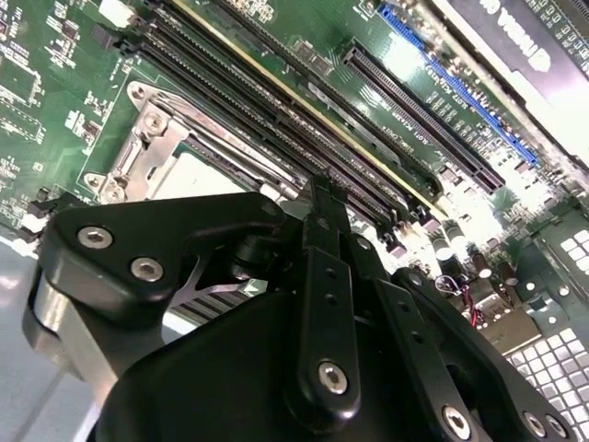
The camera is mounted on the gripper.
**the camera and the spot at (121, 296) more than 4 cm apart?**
Yep.

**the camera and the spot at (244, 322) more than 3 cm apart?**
Yep.

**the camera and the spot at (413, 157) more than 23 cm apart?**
Nope.

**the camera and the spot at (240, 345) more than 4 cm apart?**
Yep.

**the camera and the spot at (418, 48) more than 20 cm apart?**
Nope.

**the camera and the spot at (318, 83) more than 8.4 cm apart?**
Yep.

